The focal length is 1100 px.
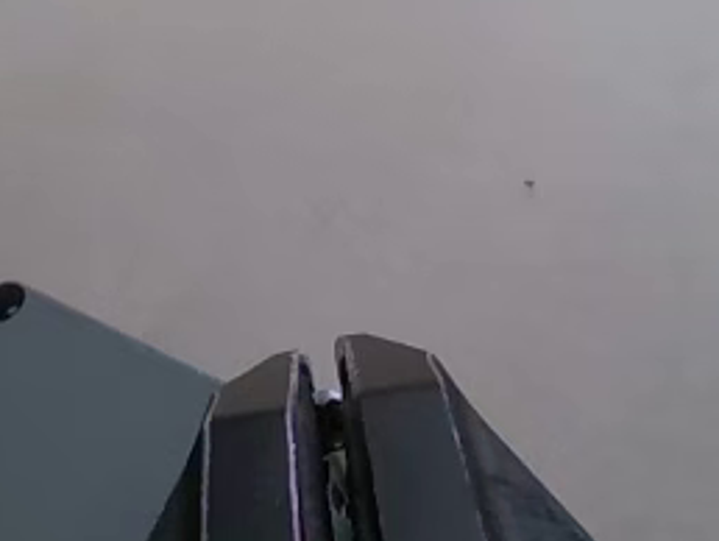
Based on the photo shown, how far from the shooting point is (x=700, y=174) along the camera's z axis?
219 millimetres

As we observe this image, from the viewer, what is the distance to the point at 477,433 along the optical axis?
78mm

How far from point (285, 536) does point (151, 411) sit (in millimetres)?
62

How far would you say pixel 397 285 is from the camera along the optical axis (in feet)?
0.693

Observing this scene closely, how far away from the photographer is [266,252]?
0.731 ft

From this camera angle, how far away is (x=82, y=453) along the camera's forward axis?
124mm

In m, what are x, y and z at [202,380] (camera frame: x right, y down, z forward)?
(-0.020, 0.014, 0.133)

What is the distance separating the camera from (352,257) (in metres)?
0.218

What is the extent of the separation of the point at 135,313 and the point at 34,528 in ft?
0.334

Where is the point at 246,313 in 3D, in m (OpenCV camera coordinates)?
(-0.022, 0.009, 0.212)

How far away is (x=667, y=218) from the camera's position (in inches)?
8.38

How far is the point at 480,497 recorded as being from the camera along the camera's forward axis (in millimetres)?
72

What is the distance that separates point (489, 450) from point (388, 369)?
0.012m

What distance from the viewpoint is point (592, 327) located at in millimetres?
198

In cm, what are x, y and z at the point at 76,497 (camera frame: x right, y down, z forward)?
(-3.2, 2.6, 12.0)
